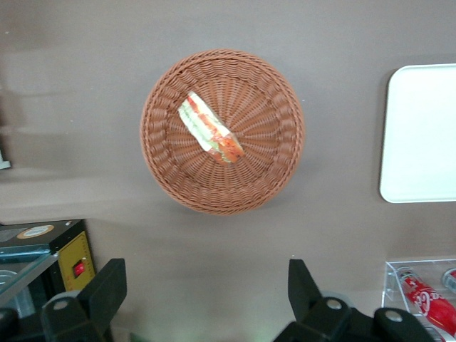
[request] Where in the image can you see a sandwich?
[reply] x=211, y=130
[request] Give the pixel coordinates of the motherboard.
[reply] Not in view.
[request] Please tell me the depth of the tray at pixel x=420, y=142 as seen from the camera. Measure in mm. No need to be exact. Say it as you would aloud.
[reply] Five hundred forty-two millimetres.
[request] Determine the physical width of the basket at pixel x=171, y=178. Measure in mm. No need to be exact. Say it as you would aloud.
[reply] Two hundred ninety-one millimetres.
